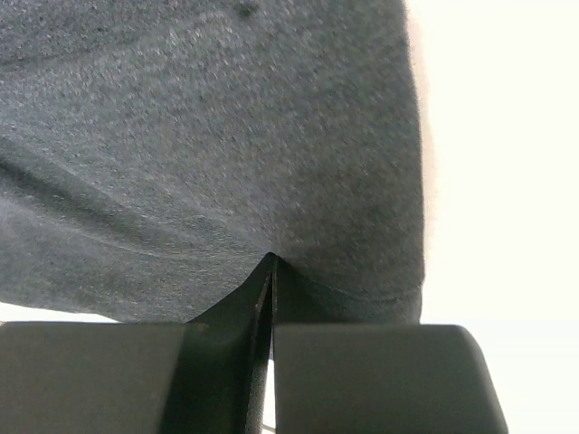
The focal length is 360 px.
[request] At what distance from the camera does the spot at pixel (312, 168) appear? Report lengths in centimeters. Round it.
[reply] 12
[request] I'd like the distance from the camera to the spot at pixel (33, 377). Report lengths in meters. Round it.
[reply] 0.03
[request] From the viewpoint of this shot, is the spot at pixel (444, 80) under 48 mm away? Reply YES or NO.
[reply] NO
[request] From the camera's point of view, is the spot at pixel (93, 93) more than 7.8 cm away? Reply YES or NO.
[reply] YES
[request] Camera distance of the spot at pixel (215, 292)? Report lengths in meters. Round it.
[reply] 0.18
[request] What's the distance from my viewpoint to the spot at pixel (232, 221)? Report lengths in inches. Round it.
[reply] 6
